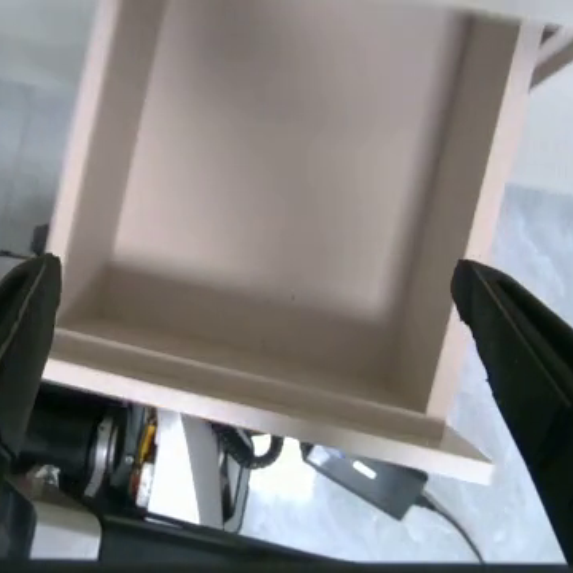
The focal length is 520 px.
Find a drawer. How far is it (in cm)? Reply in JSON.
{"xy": [296, 126], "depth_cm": 57.8}
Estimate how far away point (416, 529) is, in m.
0.923
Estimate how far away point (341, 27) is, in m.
0.570
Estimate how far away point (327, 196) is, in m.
0.579
